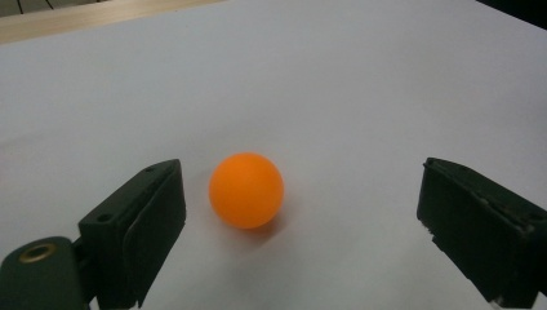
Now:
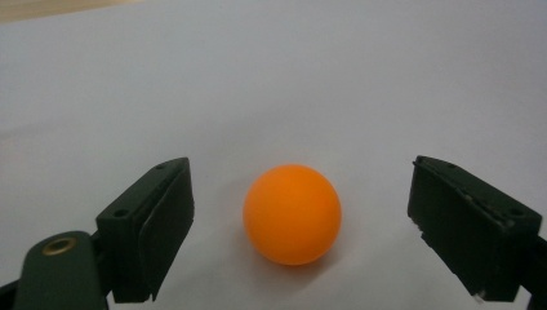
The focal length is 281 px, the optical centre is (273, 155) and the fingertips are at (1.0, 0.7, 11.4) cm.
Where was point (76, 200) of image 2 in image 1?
[72, 201]
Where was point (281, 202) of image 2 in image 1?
[236, 180]
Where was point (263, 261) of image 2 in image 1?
[227, 230]
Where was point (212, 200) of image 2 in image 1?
[186, 188]
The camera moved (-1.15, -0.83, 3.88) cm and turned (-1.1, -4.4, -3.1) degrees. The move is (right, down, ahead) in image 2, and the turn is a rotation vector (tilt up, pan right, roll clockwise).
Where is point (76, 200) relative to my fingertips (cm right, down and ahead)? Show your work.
Match in image 1: (72, 201)
Lens distortion: small
Corrected for the turn = (72, 201) rotated by (1.1, 4.4, 3.1) degrees = (102, 184)
Shift in x = 102 - 76 = 26 px
Pixels from centre = 102 - 273 = -171 px
Depth = (focal length · move right - pixels from centre · move ahead) / shift = (281 · (-1.15) - (-171) · 3.88) / 26 = (-323.15 - (-663.48)) / 26 = 340.33 / 26 = 13.1 cm
Right of the camera = (x - centre x) · depth / focal length = (76 - 273) · 13.1 / 281 = -9.2 cm
Down from the camera = (y - centre y) · depth / focal length = (200 - 155) · 13.1 / 281 = 2.1 cm
Offset = (right, down, depth) - fingertips = (-9.2, 2.1, 13.1) - (1.0, 0.7, 11.4) = (-10.2, 1.4, 1.7) cm
Would closing now pinch that exact spot? no
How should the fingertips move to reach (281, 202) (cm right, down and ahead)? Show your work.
Match in image 1: (236, 180)
Lens distortion: small
Corrected for the turn = (236, 180) rotated by (1.1, 4.4, 3.1) degrees = (257, 173)
Shift in y = 173 - 202 = -29 px
Pixels from centre = 173 - 155 = 18 px
Depth = (focal length · move down - pixels from centre · move ahead) / shift = (281 · (-0.83) - 18 · 3.88) / (-29) = (-233.23 - 69.84) / (-29) = -303.07 / (-29) = 10.5 cm
Right of the camera = (x - centre x) · depth / focal length = (281 - 273) · 10.5 / 281 = 0.3 cm
Down from the camera = (y - centre y) · depth / focal length = (202 - 155) · 10.5 / 281 = 1.8 cm
Offset = (right, down, depth) - fingertips = (0.3, 1.8, 10.5) - (1.0, 0.7, 11.4) = (-0.7, 1.1, -0.9) cm
Would closing now pinch that exact spot? yes
